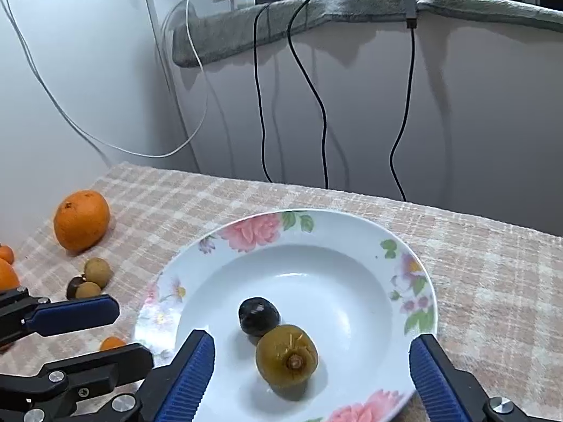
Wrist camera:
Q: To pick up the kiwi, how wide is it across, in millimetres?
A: 31 millimetres
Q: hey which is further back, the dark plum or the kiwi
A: the dark plum
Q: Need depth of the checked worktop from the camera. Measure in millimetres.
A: 188 millimetres
